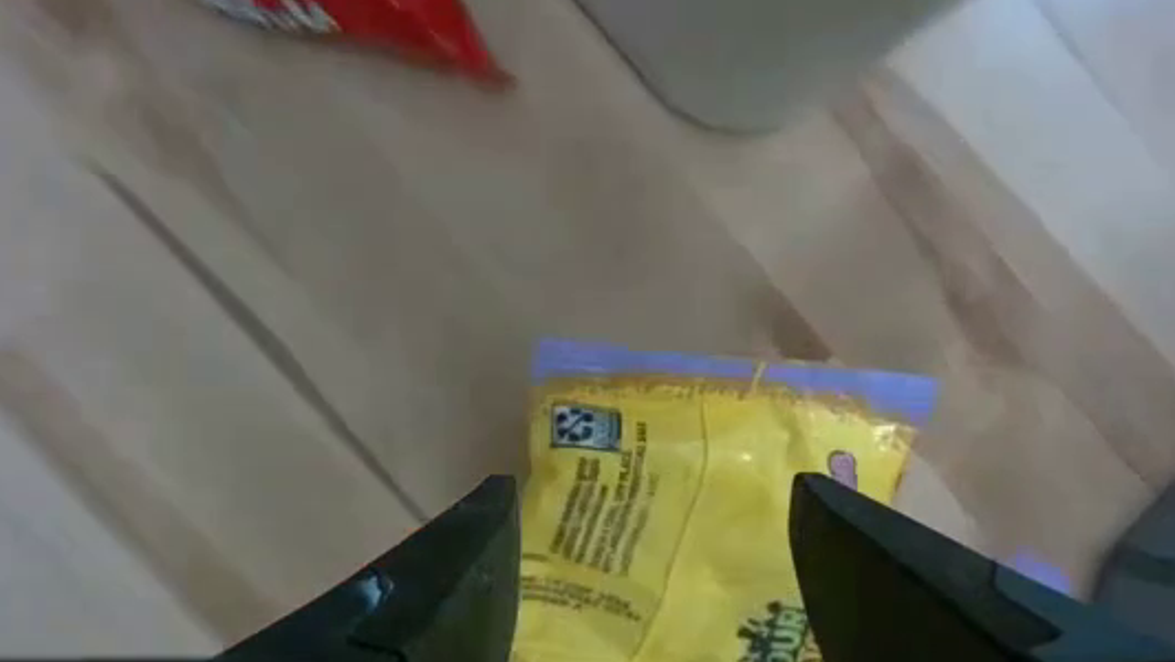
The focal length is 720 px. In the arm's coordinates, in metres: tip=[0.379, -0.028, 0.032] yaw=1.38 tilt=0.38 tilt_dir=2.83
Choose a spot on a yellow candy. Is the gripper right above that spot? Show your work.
Yellow candy: at (691, 548)
Spot straight below the gripper: (661, 495)
Offset right in the picture ~ 0.006 m
Offset up in the picture ~ -0.010 m
Picture right, in the arm's axes = (cos(yaw), sin(yaw)) = (cos(1.38), sin(1.38)) = (0.190, 0.982)
Picture up, in the arm's axes = (-sin(yaw), cos(yaw)) = (-0.982, 0.190)
Move = offset right * picture right + offset up * picture up = 0.006 * (0.190, 0.982) + (-0.010) * (-0.982, 0.190) = (0.011, 0.004) m
New position = tip + move = (0.379, -0.028) + (0.011, 0.004) = (0.390, -0.024) m
Length of the move = sqrt(0.011**2 + 0.004**2) = 0.012 m
Lined up (within 0.02 m)? 0.012 < 0.02, so yes
